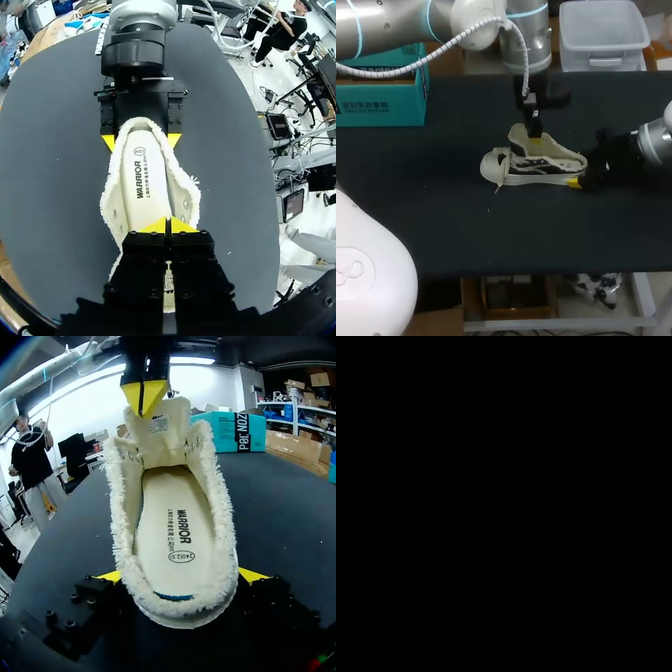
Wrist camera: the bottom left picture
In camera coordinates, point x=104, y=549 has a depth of 148 mm.
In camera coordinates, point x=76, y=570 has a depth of 124 mm.
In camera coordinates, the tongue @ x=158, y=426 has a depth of 145 mm.
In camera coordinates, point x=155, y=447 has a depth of 162 mm.
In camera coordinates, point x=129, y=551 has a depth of 77 mm.
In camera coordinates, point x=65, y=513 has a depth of 250 mm.
